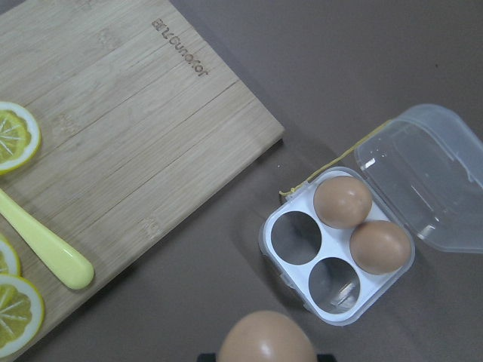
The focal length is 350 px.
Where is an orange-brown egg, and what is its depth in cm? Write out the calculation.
Location: (381, 248)
Endpoints: (374, 221), (386, 272)
Size in the image = sqrt((386 - 374)^2 + (272 - 221)^2) = 52 px
Real size ≈ 3.9 cm
Distance = focal length * real size / size in the image = 350 * 3.9 / 52 = 26.2 cm
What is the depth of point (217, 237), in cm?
30.3
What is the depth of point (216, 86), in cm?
31.7
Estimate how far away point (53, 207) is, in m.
0.27
